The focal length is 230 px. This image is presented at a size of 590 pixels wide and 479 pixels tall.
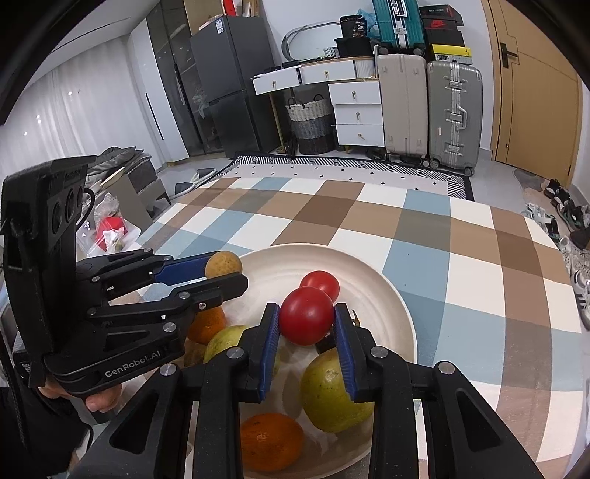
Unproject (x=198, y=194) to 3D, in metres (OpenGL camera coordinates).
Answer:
(-0.253, 0.142, -0.477)

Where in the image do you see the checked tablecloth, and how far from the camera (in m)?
(460, 265), 0.206 m

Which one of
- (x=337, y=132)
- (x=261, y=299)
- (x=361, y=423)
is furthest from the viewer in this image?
(x=337, y=132)

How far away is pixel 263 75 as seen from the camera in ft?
4.692

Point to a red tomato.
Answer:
(306,315)

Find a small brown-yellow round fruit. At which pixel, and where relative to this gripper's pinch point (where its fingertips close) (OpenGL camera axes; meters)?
(223, 263), offset (-0.060, 0.030, -0.026)

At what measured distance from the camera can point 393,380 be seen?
0.201 ft

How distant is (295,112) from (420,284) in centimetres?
188.6

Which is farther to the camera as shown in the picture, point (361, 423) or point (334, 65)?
point (334, 65)

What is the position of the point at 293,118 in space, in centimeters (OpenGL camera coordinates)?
(-10.9, 117.2, -167.9)

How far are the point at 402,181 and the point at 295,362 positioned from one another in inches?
56.51

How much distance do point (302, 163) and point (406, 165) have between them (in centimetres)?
83.0

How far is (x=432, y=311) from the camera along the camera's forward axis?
0.588ft

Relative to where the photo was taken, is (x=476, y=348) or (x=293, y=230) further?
(x=293, y=230)

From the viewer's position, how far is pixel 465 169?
123.8cm

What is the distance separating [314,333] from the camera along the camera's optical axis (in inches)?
4.64

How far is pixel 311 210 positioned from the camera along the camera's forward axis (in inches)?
12.76

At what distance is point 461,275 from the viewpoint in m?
0.197

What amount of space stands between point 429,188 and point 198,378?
4.782 ft

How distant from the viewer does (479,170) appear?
1.288 m
